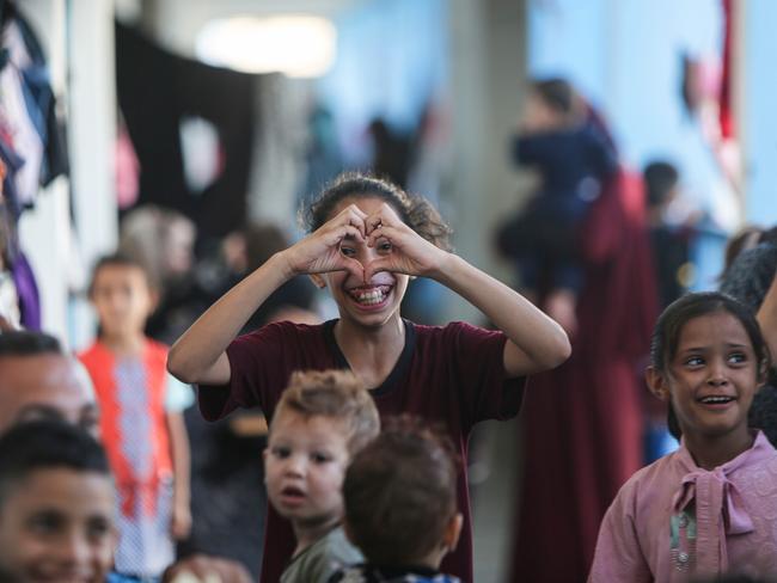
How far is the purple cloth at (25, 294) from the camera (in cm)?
846.7
